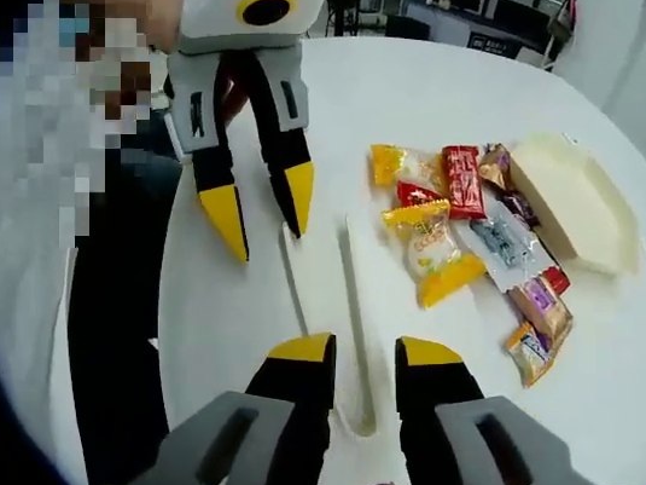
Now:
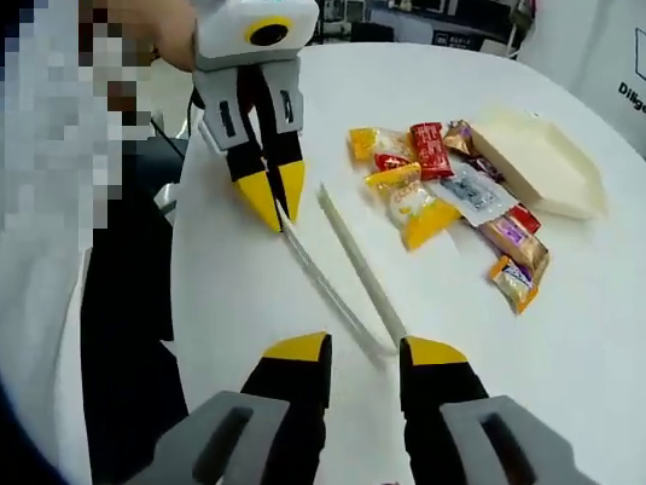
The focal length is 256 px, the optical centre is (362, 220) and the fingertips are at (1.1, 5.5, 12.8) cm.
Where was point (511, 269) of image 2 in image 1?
[530, 340]
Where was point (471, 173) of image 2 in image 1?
[505, 217]
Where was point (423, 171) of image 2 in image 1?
[452, 210]
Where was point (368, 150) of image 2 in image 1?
[391, 175]
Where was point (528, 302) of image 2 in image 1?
[540, 376]
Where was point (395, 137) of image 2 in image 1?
[424, 161]
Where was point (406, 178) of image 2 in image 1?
[431, 219]
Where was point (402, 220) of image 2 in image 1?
[420, 273]
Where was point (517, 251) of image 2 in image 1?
[541, 320]
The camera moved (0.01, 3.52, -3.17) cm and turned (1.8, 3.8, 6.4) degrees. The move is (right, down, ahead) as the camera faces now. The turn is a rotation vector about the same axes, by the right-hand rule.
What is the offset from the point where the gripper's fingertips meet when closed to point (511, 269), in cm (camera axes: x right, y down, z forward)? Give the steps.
Match in image 1: (530, 340)
Lens distortion: too large to triangulate
Estimated depth ≈ 17.0 cm
Right of the camera ≈ 11.5 cm
Down from the camera ≈ 3.7 cm
From the fingertips = (right, down, depth) − fingertips = (11.5, 3.7, 17.0) − (1.1, 5.5, 12.8) = (10.4, -1.8, 4.2) cm
Between the fingers? no
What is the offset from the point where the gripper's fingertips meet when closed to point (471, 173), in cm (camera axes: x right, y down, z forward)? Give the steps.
Match in image 1: (505, 217)
Lens distortion: significant, but it mostly cancels in the depth
With the camera's turn undone = (505, 217) rotated by (-1.8, -3.8, -6.4) degrees = (483, 211)
Parallax in y = 211 − 173 = 38 px
Pixels from centre = 211 − 220 = -9 px
Depth = (focal length × move down − pixels from centre × move ahead) / parallax = (256 × 3.52 − (-9) × (-3.17)) / 38 = (901.12 − 28.53) / 38 = 872.59 / 38 = 23.0 cm
Right of the camera ≈ 10.6 cm
Down from the camera ≈ -4.6 cm
From the fingertips = (right, down, depth) − fingertips = (10.6, -4.6, 23.0) − (1.1, 5.5, 12.8) = (9.5, -10.1, 10.2) cm
Between the fingers? no
